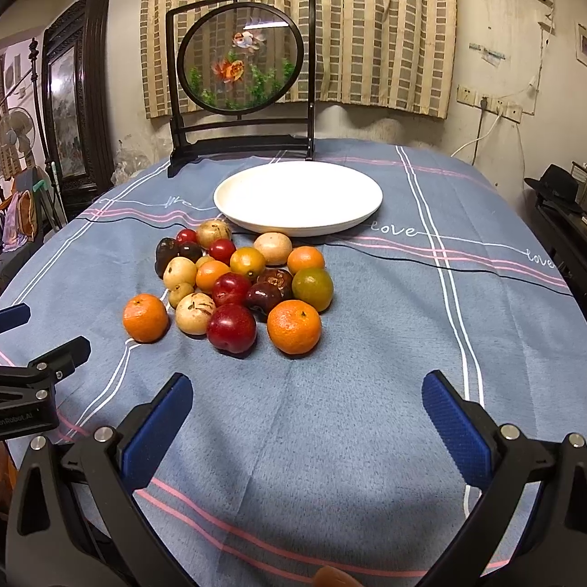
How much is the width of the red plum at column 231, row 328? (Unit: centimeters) Looks like 4.1 cm.
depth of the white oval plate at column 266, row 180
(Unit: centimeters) Close to 47.5 cm.
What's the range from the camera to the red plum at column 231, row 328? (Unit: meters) The red plum at column 231, row 328 sits about 0.212 m away.
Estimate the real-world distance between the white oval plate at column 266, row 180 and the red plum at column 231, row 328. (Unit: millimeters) Around 354 mm, point to point.
